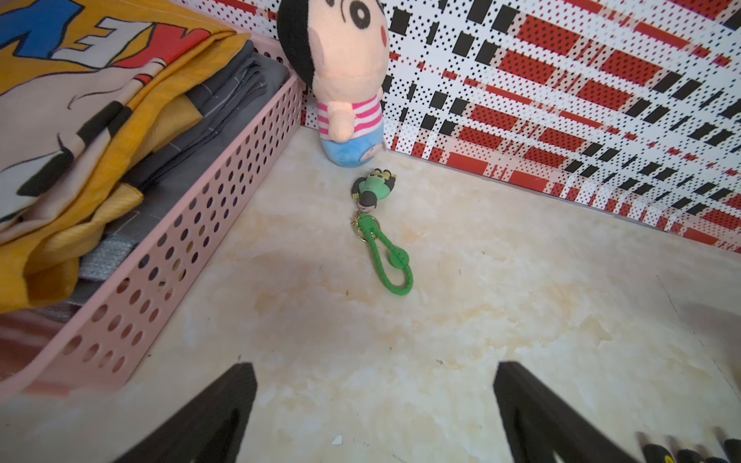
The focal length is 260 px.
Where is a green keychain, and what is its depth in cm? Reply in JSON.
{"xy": [371, 188], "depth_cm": 29.9}
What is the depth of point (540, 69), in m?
0.33
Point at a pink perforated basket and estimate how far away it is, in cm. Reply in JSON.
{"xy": [93, 351], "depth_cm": 13.4}
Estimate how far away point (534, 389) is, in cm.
7.8
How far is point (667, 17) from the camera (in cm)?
27.8
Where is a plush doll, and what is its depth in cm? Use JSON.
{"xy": [333, 34], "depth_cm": 21.4}
